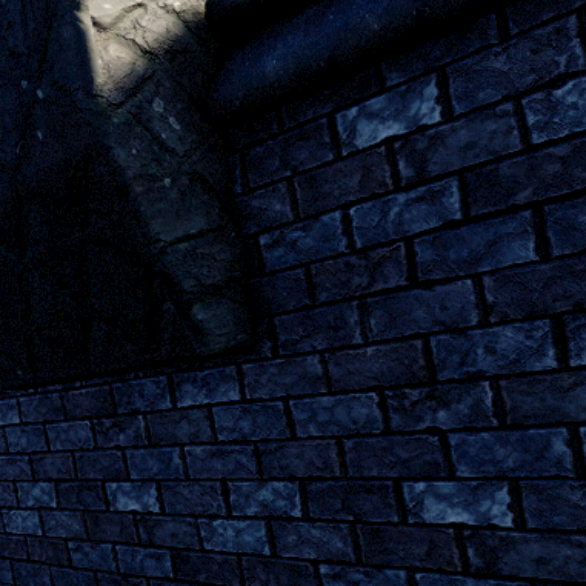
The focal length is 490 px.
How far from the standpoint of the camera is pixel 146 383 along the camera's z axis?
2.18 m

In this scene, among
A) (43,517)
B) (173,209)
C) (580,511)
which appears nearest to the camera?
(580,511)

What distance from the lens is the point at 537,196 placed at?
1.28 m

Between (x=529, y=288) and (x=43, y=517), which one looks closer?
(x=529, y=288)

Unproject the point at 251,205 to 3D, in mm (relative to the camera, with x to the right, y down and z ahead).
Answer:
(-137, -307, 1826)

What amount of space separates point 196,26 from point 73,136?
2.25ft

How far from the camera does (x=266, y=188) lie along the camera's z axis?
1.79m

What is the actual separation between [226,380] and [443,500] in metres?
0.92

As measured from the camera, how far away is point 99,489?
2400mm

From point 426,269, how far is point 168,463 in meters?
1.40

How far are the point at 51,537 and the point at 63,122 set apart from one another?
2.17 m

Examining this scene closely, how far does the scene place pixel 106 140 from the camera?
1.47 meters

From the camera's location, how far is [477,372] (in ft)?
4.51

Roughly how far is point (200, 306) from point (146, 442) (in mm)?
909

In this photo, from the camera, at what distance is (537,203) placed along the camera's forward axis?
50.3 inches

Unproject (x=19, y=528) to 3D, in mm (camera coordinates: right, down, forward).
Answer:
(-1481, 1301, 2809)

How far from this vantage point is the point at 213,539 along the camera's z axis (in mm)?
1999

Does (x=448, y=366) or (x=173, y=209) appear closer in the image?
(x=448, y=366)

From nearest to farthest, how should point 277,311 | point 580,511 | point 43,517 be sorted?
point 580,511
point 277,311
point 43,517

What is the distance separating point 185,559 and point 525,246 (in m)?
1.85

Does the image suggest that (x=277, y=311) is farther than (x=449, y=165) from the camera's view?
Yes

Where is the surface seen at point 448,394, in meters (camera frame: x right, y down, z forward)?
(0.47, 0.31, 1.43)

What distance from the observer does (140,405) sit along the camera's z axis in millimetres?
2208
